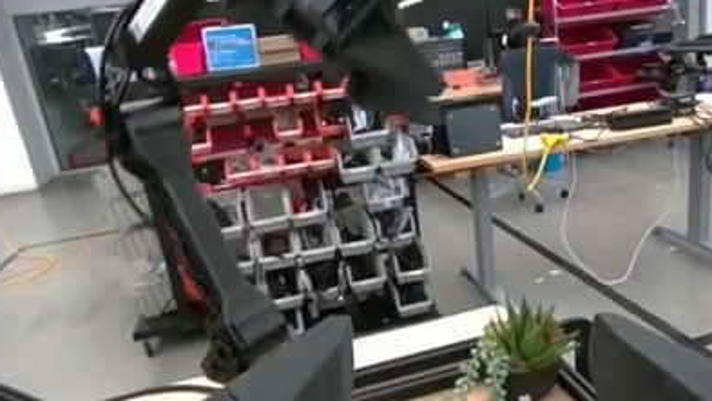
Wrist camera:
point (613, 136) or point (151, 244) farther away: point (151, 244)
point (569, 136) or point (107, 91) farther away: point (569, 136)
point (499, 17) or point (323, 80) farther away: point (499, 17)
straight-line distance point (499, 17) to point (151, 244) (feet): 14.2
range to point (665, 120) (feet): 8.7
